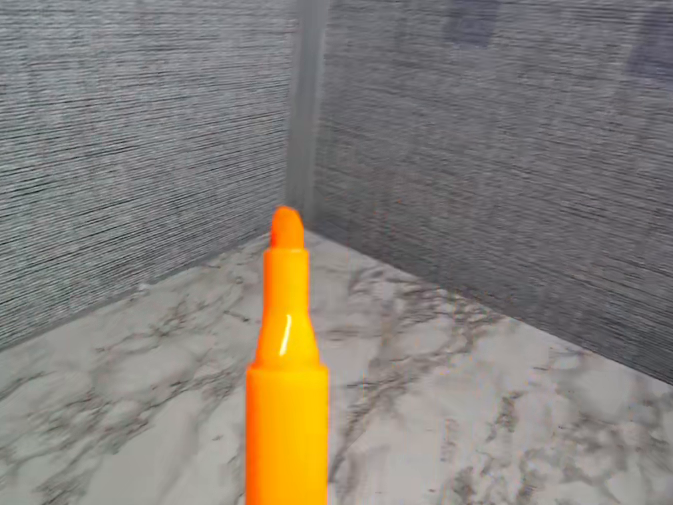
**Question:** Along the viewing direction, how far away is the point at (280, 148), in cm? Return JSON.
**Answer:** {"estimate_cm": 89.1}

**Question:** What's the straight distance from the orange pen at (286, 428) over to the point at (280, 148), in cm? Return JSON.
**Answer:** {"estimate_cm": 85.2}

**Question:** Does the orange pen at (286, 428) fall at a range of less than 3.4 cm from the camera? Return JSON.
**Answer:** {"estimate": false}

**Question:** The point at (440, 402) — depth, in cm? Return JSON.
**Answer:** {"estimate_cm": 52.0}

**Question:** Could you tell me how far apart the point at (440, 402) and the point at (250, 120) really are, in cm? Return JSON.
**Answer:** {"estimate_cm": 54.5}

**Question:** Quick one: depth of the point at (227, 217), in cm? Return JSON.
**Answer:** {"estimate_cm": 81.4}

